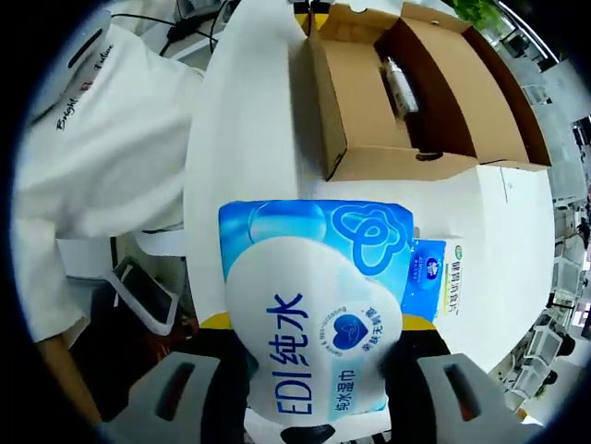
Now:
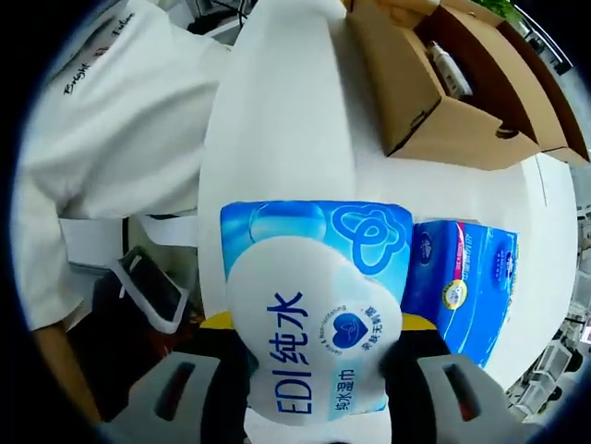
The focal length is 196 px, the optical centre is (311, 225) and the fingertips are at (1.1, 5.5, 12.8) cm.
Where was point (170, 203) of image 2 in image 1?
[158, 220]
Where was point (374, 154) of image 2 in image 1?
[317, 176]
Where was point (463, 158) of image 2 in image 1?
[397, 176]
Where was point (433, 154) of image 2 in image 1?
[366, 177]
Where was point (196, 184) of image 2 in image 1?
[180, 202]
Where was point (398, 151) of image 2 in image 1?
[332, 178]
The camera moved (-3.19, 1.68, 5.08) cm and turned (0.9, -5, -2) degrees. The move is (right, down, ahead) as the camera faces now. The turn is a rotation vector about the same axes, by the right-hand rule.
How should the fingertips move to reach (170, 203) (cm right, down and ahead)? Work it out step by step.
In image 1: (158, 220)
Lens distortion: too large to triangulate
Depth ≈ 23.2 cm
Right of the camera ≈ -20.8 cm
Down from the camera ≈ -3.2 cm
Offset = (right, down, depth) − fingertips = (-20.8, -3.2, 23.2) − (1.1, 5.5, 12.8) = (-21.9, -8.7, 10.4) cm
If I closed now, would that point be between the fingertips? no
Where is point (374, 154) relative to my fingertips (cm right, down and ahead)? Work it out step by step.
In image 1: (317, 176)
Lens distortion: too large to triangulate
Depth ≈ 16.2 cm
Right of the camera ≈ 5.7 cm
Down from the camera ≈ -6.4 cm
Offset = (right, down, depth) − fingertips = (5.7, -6.4, 16.2) − (1.1, 5.5, 12.8) = (4.6, -11.9, 3.4) cm
If I closed now, would that point be between the fingertips? no
